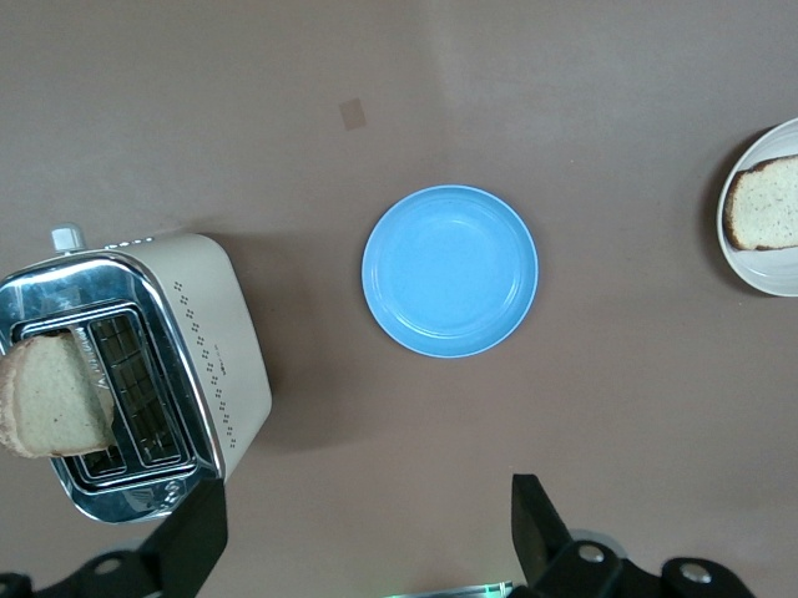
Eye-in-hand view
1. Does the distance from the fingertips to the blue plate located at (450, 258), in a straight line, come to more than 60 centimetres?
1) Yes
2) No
2) No
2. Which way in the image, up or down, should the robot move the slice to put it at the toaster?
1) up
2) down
1) up
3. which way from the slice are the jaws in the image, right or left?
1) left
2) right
2) right
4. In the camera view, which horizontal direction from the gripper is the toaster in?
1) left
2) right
1) left
